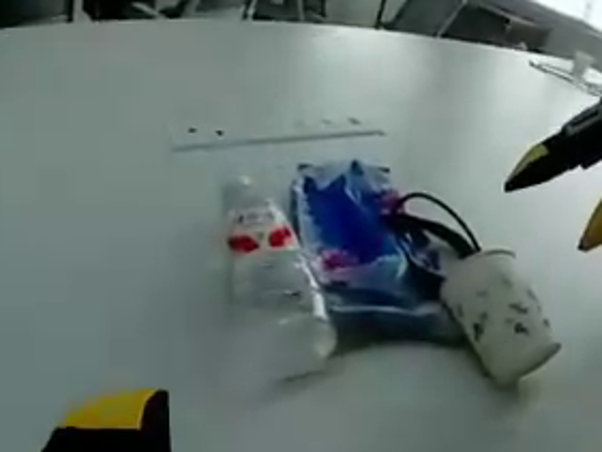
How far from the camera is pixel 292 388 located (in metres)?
0.278

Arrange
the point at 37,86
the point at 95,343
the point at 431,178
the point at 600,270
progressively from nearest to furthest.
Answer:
the point at 95,343
the point at 600,270
the point at 431,178
the point at 37,86

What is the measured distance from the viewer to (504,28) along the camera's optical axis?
213.5 cm

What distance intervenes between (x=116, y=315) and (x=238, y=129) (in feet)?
1.027

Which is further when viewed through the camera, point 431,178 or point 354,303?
point 431,178

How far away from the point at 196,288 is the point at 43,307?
0.122 m

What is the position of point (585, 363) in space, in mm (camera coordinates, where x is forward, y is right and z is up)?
(311, 230, -121)

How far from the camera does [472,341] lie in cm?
29.7

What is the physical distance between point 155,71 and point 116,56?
0.368ft

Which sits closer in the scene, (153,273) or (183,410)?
(183,410)

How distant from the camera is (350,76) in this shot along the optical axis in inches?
31.65

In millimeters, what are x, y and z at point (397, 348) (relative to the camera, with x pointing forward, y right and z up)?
(314, 67, -89)

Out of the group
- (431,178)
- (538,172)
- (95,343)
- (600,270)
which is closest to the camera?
(95,343)

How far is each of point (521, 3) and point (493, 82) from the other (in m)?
2.029

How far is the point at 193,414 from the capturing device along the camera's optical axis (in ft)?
0.829

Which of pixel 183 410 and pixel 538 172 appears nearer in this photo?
pixel 183 410

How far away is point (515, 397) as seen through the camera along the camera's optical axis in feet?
0.925

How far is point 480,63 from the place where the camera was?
1148 mm

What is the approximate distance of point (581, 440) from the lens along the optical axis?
249mm

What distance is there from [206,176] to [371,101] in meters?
0.359

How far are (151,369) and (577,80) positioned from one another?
1.637 metres

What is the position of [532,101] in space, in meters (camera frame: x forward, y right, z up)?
(0.926, 0.531, 0.292)

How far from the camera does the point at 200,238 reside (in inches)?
15.04
